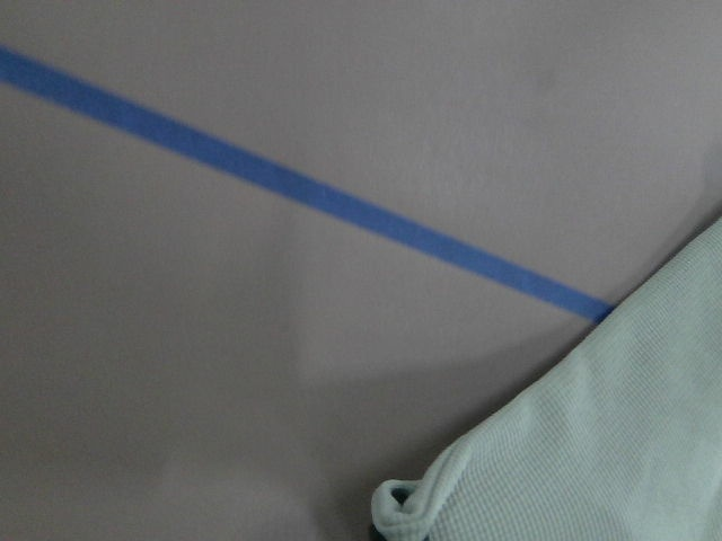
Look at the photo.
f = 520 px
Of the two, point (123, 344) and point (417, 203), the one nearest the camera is point (123, 344).
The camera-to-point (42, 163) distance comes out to 15.9 centimetres.
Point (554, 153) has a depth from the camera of 23.1 centimetres.
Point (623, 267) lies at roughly 23.9 centimetres from the camera.
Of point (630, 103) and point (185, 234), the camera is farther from point (630, 103).
